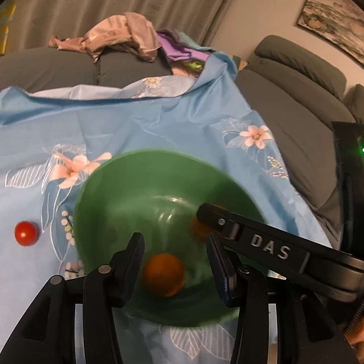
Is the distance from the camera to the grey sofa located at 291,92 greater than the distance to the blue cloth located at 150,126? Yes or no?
yes
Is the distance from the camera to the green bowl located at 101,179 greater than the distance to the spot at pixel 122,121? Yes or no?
no
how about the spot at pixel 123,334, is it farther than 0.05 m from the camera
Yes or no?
yes
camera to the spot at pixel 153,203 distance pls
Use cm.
24.3 cm
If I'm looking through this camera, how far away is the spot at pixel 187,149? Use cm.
41.7 cm
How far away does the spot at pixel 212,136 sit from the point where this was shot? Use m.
0.536 m
